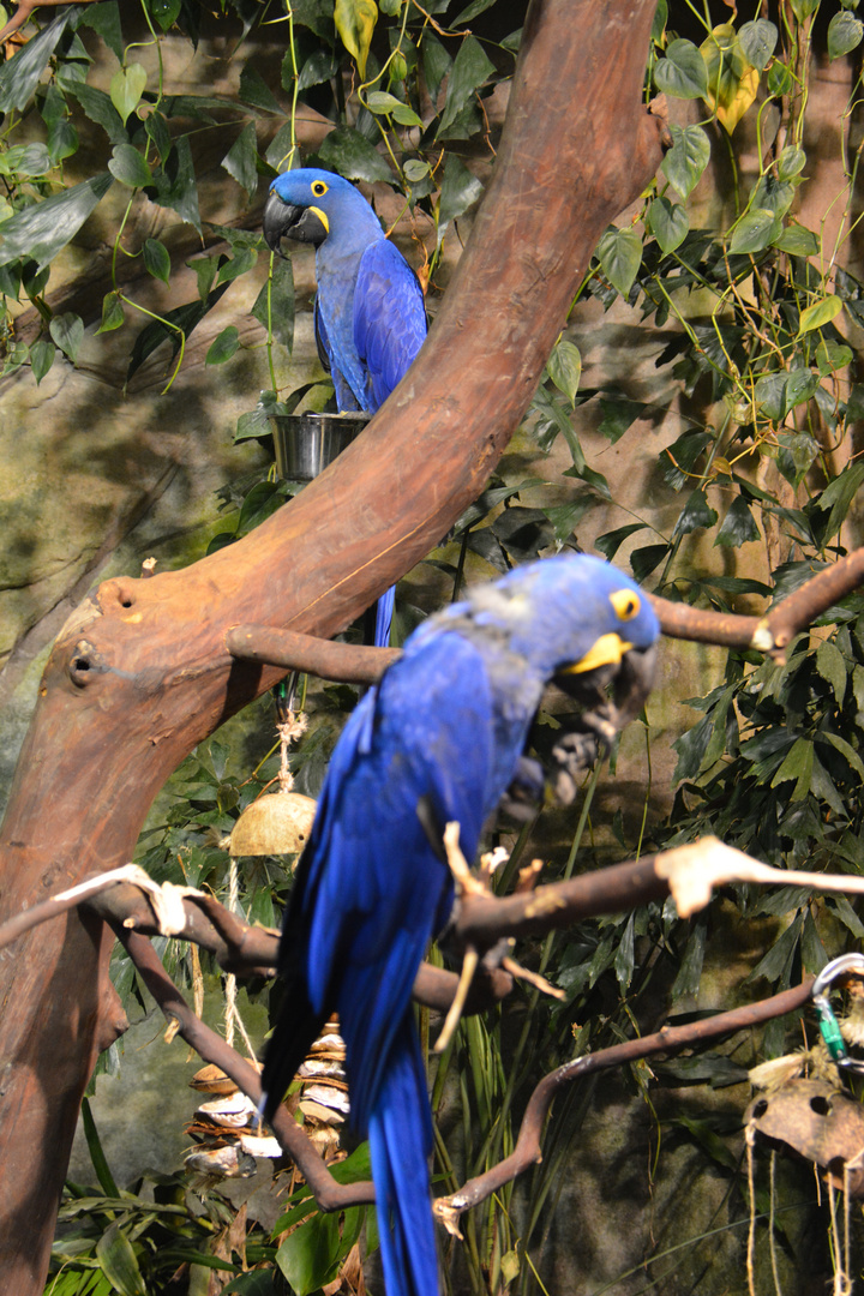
**At what distance from the camera does the metal food bowl appear?**
roughly 1.80 m

**Which has more distance from the camera: point [850, 658] or point [117, 741]?**
point [850, 658]

**Find which of point [466, 792] and point [369, 267] lies farther from the camera.**
point [369, 267]

**How far do you reckon point [850, 658] is from the metal food bowl at [312, 441]?**
roughly 0.80 m

